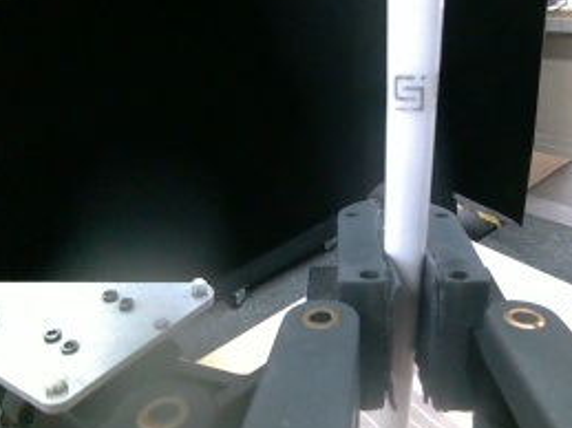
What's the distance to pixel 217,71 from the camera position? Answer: 131 centimeters or so.
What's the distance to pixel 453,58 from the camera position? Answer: 142 centimeters or so.
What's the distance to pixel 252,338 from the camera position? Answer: 55 centimeters or so.
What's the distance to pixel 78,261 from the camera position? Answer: 128 centimeters or so.
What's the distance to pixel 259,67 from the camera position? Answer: 137 centimeters or so.
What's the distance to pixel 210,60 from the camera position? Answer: 129 centimeters or so.
